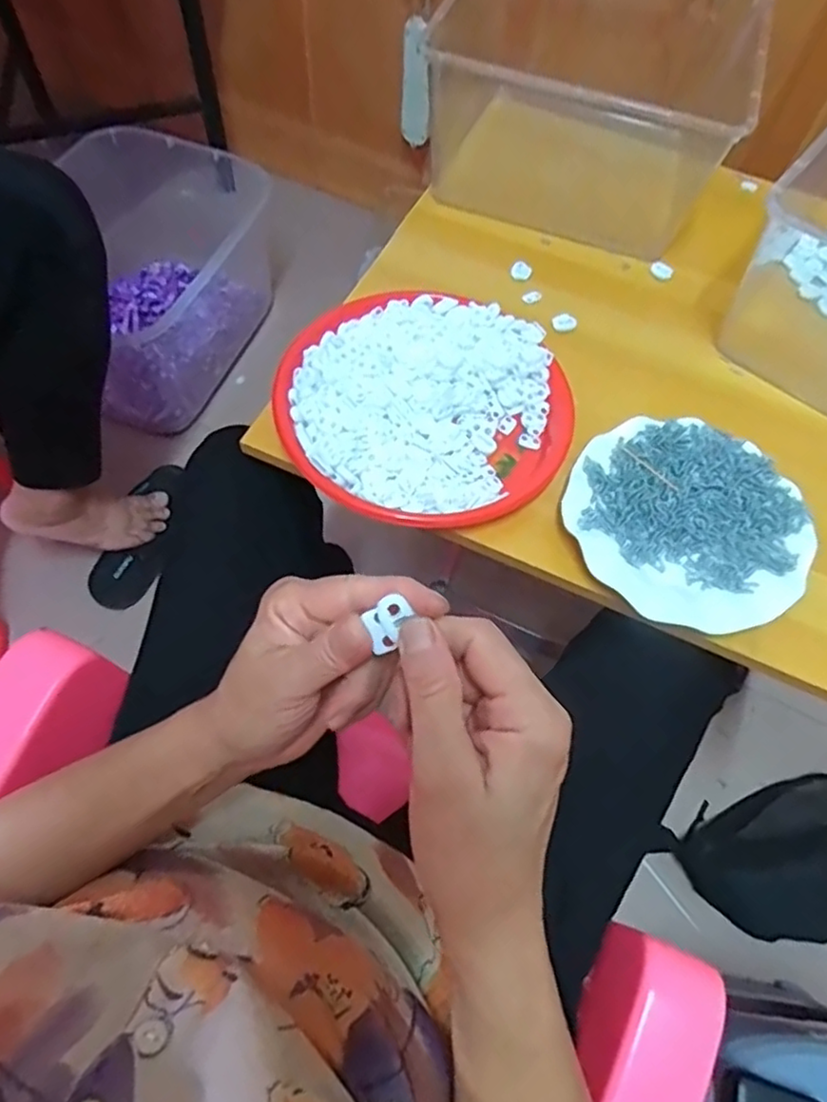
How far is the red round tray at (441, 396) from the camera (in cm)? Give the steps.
Opposite edges: (271, 410), (575, 410)
True size ~ 24.9 cm
Size in pixels = 575 - 271 = 304 px
Focal length ~ 640 px
Distance = focal length * true size / size in pixels = 640 * 24.9 / 304 = 52.4 cm
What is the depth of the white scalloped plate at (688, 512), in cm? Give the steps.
Opposite edges: (562, 524), (813, 524)
True size ~ 19.5 cm
Size in pixels = 813 - 562 = 251 px
Distance = focal length * true size / size in pixels = 640 * 19.5 / 251 = 49.7 cm
